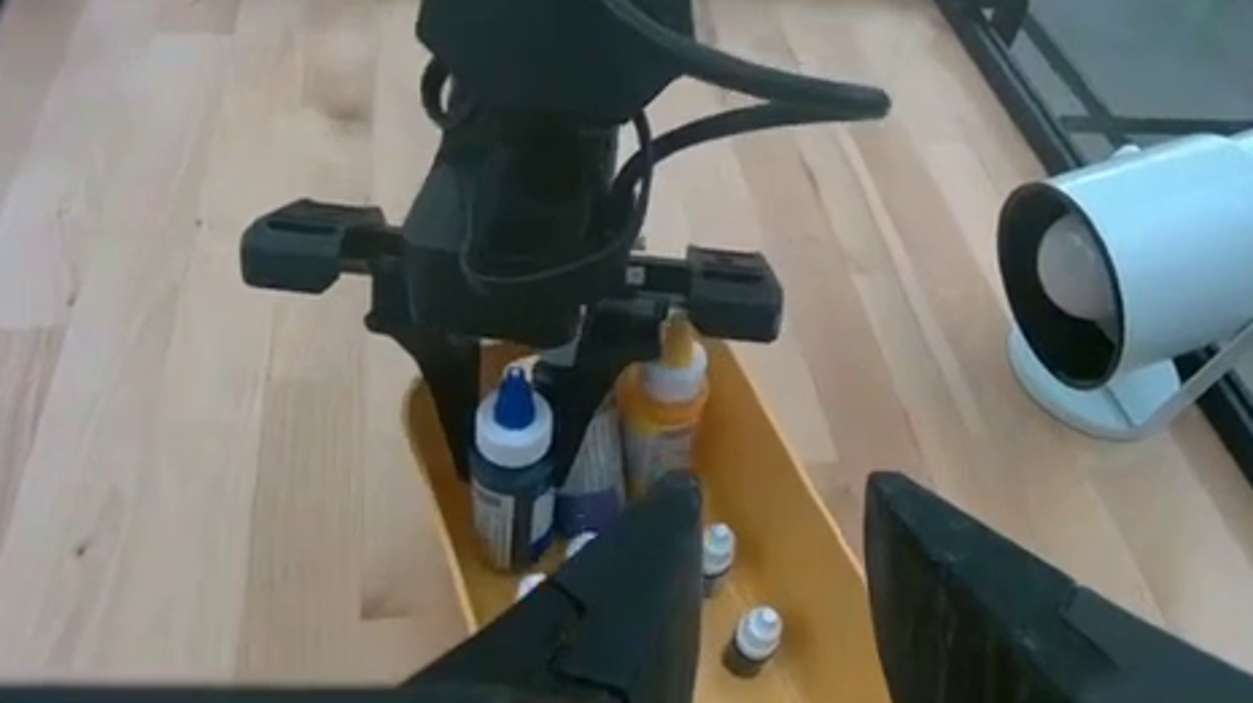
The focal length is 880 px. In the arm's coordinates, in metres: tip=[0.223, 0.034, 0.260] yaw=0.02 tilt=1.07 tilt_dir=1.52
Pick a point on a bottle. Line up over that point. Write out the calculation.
Bottle: pixel (510, 426)
Where the gripper would land: below the image
Offset right in the image ≈ -0.061 m
Offset up in the image ≈ 0.136 m
Image right, in the arm's axes = (cos(yaw), sin(yaw)) = (cos(0.02), sin(0.02)) = (1.000, 0.020)
Image up, in the arm's axes = (-sin(yaw), cos(yaw)) = (-0.020, 1.000)
Move = offset right × image right + offset up × image up = -0.061 × (1.000, 0.020) + 0.136 × (-0.020, 1.000) = (-0.064, 0.135) m
New position = tip + move = (0.223, 0.034) + (-0.064, 0.135) = (0.159, 0.169) m
Length of the move = √((-0.064)² + 0.135²) = 0.149 m
Lined up before the move (within 0.02 m)? 0.149 ≥ 0.02, so no
